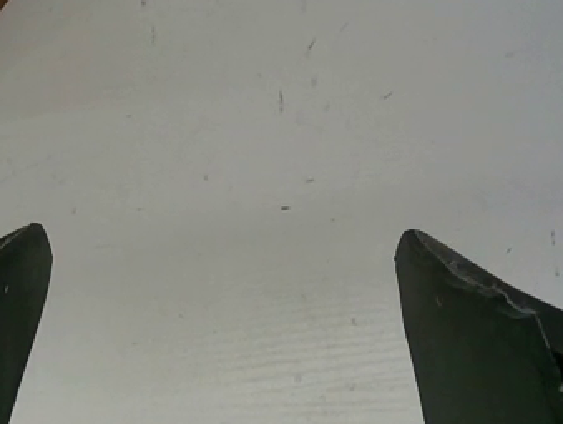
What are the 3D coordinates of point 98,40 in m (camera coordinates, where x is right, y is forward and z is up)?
(-0.124, 0.431, 0.116)

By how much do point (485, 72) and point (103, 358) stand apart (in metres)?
0.272

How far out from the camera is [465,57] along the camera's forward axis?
0.391 metres

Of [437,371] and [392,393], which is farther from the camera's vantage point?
[392,393]

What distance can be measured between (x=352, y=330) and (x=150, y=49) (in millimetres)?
224

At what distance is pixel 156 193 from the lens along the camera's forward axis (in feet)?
1.259

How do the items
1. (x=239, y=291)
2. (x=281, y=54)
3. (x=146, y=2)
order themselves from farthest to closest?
(x=146, y=2)
(x=281, y=54)
(x=239, y=291)

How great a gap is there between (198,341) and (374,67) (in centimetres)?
19.2

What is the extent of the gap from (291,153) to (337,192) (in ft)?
0.120

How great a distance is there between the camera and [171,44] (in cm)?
42.2

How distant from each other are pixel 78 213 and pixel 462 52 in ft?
0.820

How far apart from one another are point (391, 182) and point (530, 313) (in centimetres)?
27.3

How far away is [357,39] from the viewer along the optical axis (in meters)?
0.405

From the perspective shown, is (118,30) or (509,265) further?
(118,30)

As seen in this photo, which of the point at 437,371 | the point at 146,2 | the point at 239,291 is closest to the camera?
the point at 437,371

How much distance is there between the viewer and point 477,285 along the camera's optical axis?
11.0 centimetres

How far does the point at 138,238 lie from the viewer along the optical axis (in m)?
0.374

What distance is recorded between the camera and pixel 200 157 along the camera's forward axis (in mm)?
389

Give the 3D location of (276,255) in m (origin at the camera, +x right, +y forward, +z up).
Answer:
(-0.003, 0.361, -0.023)

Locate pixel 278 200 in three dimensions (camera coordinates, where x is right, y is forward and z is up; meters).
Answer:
(-0.002, 0.372, 0.007)

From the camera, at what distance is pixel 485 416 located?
0.100 meters

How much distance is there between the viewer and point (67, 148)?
1.322 feet

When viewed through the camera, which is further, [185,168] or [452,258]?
[185,168]
